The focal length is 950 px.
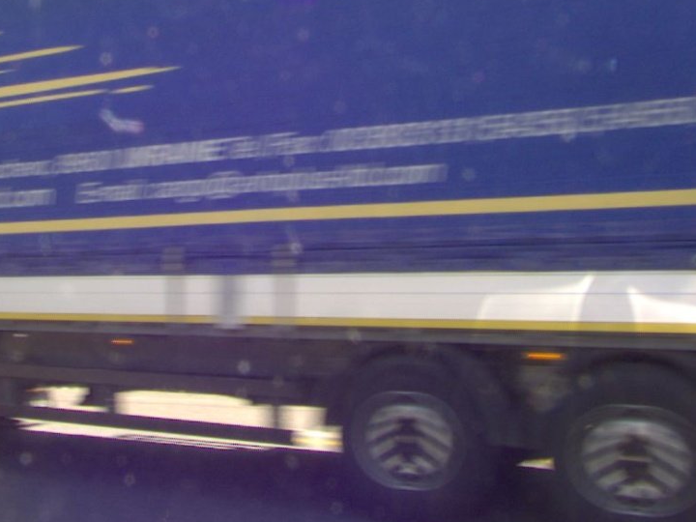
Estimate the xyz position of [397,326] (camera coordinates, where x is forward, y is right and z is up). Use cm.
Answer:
(587, 28, -38)

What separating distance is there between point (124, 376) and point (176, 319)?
1.77 meters

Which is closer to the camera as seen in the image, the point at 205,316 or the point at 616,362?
the point at 616,362

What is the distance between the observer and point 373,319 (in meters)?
5.93

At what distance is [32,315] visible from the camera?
7.05 m

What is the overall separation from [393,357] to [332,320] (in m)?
0.62

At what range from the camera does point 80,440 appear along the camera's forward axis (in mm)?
8931

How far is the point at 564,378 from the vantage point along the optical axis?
5.79 metres

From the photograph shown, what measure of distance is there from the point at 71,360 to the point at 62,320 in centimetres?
77

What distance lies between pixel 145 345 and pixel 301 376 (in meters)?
1.33

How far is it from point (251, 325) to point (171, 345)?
726 mm

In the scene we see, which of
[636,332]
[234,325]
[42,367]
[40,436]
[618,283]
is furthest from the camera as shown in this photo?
[40,436]

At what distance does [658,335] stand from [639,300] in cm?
37

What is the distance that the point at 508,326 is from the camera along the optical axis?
5600 millimetres

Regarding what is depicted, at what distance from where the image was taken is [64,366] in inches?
300

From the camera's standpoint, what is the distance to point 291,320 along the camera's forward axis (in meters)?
6.19

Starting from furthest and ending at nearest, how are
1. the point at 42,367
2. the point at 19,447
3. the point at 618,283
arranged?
the point at 19,447, the point at 42,367, the point at 618,283

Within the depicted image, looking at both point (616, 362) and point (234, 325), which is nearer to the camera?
point (616, 362)

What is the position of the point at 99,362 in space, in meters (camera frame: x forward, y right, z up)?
(7.50, -2.02, -0.79)

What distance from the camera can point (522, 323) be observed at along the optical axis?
5.57 m

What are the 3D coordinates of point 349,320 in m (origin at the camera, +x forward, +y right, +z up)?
(5.99, -0.01, -0.36)

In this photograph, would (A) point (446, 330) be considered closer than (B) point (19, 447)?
Yes

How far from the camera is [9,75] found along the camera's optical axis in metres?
7.19
